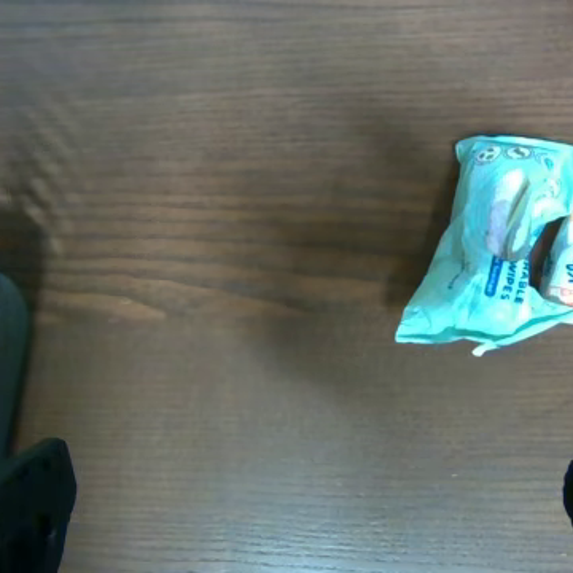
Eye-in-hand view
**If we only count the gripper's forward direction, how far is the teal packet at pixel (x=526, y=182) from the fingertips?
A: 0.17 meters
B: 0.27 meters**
A

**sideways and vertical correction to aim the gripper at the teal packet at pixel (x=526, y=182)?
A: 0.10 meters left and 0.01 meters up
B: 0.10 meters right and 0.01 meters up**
B

